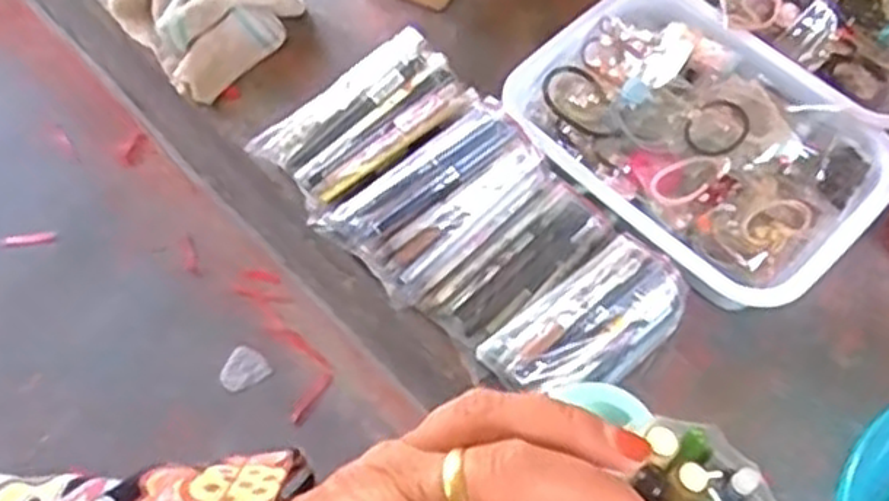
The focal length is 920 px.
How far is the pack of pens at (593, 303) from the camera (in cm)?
67.8
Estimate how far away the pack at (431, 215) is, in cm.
71.6
